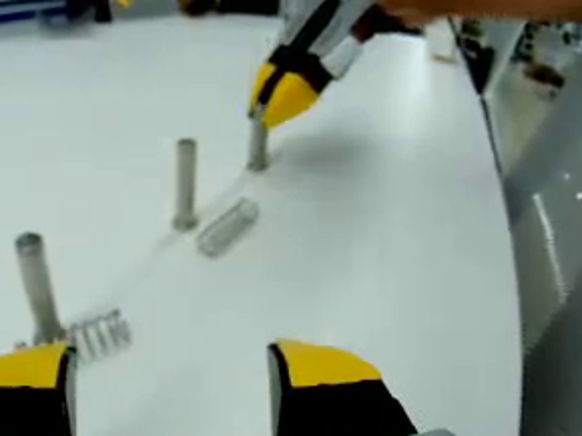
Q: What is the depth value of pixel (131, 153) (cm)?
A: 35.5 centimeters
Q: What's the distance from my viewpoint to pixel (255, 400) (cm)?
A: 16.9 centimeters
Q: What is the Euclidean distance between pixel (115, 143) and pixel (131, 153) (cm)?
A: 2.8 centimeters
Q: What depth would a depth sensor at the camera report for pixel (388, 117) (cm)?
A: 53.6 centimeters
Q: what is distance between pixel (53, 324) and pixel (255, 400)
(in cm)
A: 9.3 centimeters
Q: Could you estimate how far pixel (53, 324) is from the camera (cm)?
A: 16.1 centimeters
